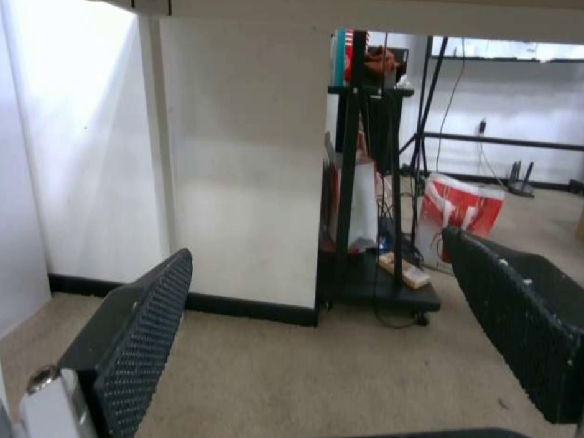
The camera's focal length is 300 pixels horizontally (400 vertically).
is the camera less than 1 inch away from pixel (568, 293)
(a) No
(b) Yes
a
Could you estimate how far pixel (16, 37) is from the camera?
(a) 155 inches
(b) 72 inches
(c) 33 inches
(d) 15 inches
c
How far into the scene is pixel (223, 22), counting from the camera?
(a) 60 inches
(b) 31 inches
b
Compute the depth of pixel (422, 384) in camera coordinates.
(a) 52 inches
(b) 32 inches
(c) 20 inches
b
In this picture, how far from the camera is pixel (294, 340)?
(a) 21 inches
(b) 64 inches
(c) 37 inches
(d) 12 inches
c
